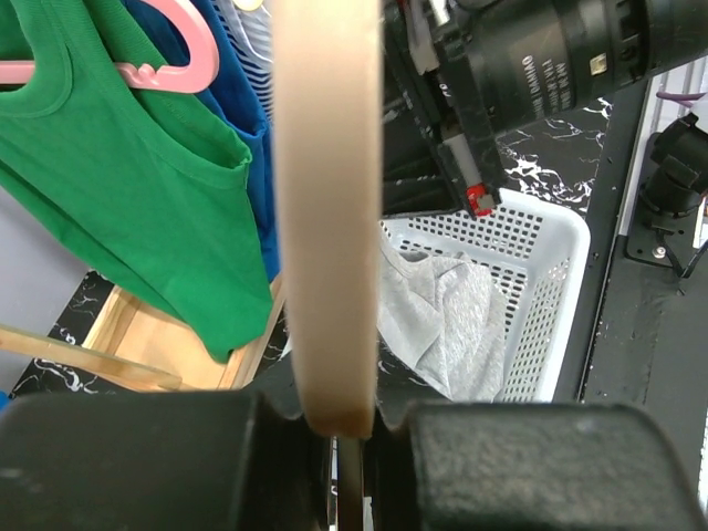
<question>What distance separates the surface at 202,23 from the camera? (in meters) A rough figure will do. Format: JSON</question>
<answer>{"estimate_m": 0.24}</answer>
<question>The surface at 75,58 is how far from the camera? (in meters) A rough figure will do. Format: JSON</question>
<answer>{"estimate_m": 0.27}</answer>
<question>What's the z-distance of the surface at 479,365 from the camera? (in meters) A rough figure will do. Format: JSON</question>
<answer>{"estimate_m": 0.50}</answer>
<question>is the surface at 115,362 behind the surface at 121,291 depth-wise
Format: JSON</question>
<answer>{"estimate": false}</answer>
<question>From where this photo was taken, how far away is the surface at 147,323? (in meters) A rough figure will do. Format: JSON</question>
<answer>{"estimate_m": 0.64}</answer>
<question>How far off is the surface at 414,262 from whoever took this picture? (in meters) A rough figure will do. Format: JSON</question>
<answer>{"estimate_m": 0.56}</answer>
